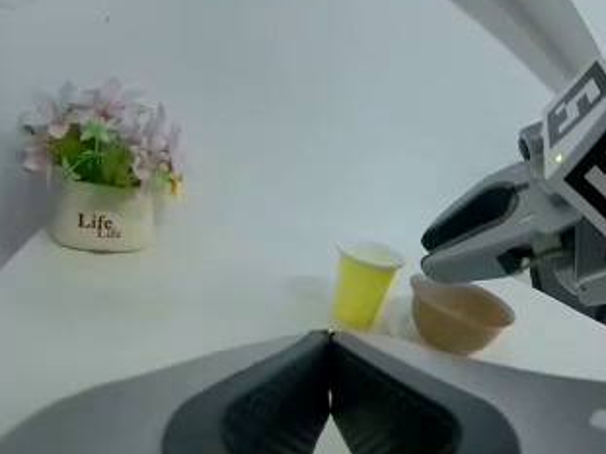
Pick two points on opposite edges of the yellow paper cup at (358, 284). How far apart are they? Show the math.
Actual span ≈ 5.2 cm
Opposite edges: (337, 283), (387, 287)
Apparent span = √((387 − 337)² + (287 − 283)²) = 50 px
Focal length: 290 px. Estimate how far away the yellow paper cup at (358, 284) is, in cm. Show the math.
Distance = focal length × actual span / apparent span = 290 × 5.2 / 50 = 30.2 cm
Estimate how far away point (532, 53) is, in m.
0.800
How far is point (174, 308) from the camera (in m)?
0.249
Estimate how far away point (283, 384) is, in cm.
7.8
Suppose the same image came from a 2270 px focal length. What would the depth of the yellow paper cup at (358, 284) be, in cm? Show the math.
Distance = focal length × actual span / apparent span = 2270 × 5.2 / 50 = 236.1 cm
